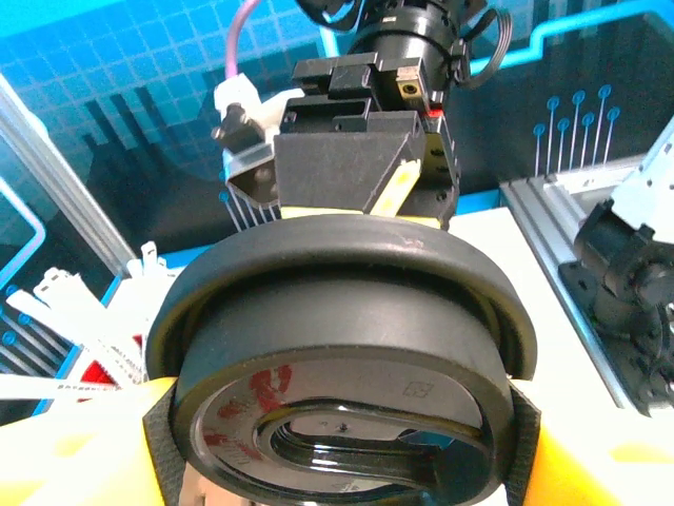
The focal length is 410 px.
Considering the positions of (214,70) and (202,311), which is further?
(214,70)

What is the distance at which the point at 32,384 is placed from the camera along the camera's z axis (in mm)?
373

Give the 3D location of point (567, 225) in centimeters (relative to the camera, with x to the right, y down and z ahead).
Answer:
(33.6, -4.0, 59.5)

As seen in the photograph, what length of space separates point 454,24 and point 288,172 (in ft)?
0.407

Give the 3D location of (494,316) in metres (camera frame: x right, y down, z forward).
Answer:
(0.034, 0.014, 0.089)

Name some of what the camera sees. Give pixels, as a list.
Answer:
- round black lid [337, 358]

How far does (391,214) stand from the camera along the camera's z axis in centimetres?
16.6

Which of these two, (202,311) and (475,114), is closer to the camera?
(202,311)

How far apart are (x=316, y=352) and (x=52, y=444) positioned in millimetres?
49

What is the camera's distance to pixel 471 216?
0.663 m

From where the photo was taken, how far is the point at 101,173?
70.3cm

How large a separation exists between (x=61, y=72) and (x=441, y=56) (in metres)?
0.628

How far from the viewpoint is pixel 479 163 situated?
682mm

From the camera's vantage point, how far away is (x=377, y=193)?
15.2 centimetres

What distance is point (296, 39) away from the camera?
566 millimetres

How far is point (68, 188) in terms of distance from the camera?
69.7 cm

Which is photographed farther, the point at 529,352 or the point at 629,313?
the point at 629,313

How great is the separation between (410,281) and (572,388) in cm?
43.2
